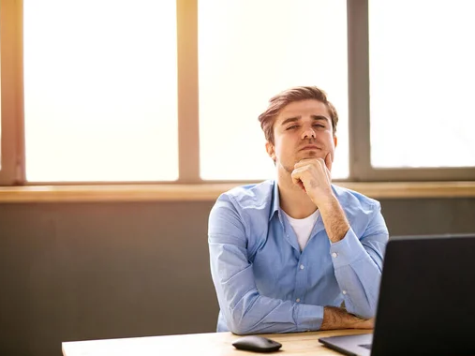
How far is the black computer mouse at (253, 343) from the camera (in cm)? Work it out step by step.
Endpoints: (233, 342), (281, 347)
Actual size ≈ 10.1 cm
Size in pixels = √((281 − 233)² + (347 − 342)²) = 48 px
Focal length ≈ 650 px
Distance = focal length × actual size / size in pixels = 650 × 10.1 / 48 = 136.8 cm
